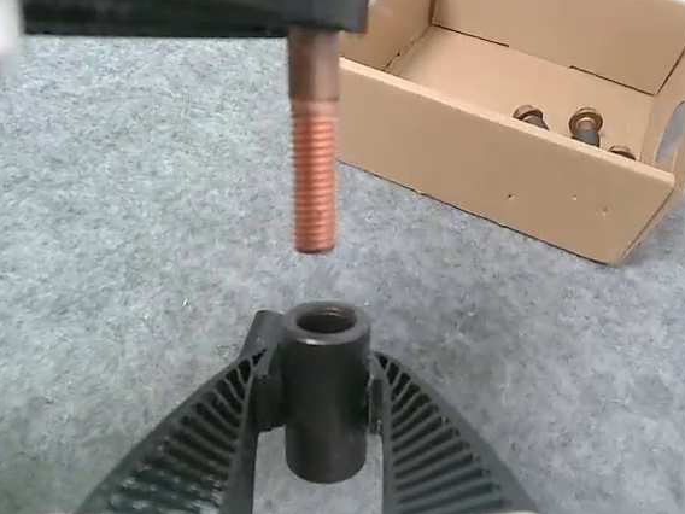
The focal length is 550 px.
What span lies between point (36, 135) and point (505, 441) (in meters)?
0.314

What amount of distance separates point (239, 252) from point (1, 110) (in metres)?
0.188

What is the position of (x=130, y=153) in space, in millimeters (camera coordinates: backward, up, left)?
(-330, 62, 127)

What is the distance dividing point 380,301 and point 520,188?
0.096 meters

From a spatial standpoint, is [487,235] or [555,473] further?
[487,235]

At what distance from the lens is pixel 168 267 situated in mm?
285

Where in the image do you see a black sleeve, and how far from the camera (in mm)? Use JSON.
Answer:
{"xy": [323, 390], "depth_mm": 114}

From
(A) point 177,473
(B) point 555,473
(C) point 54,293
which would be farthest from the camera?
(C) point 54,293

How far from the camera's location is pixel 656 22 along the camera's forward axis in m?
0.378

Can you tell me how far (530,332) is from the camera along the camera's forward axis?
277 mm

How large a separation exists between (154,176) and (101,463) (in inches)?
6.42

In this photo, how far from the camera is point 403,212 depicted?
0.319m

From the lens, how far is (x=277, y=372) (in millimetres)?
121

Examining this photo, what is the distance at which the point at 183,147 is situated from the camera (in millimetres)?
336

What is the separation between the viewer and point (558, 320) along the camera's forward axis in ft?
0.927

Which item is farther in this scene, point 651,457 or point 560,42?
point 560,42

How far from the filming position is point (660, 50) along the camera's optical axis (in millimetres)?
387

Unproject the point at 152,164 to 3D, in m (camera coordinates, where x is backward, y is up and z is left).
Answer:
(-0.326, 0.055, 0.113)
